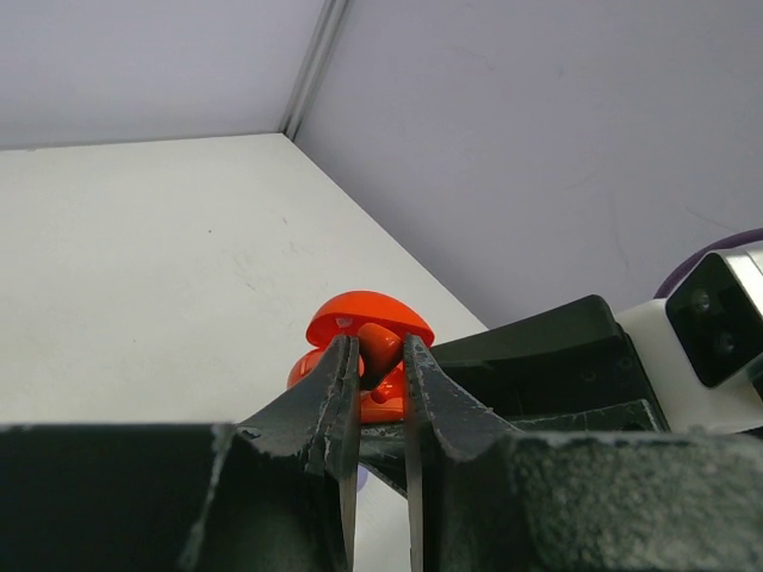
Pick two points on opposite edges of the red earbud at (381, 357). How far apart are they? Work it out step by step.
True size: about 1.7 cm
Edges: (378, 324), (383, 379)
Size in pixels = sqrt((383 - 378)^2 + (379 - 324)^2) = 55 px
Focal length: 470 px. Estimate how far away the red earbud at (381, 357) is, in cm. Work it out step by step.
Depth = focal length * true size / size in pixels = 470 * 1.7 / 55 = 14.5 cm
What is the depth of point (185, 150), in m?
0.684
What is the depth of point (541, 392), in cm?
20.0
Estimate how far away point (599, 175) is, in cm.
60.8
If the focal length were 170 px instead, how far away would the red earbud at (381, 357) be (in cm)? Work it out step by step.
Depth = focal length * true size / size in pixels = 170 * 1.7 / 55 = 5.3 cm
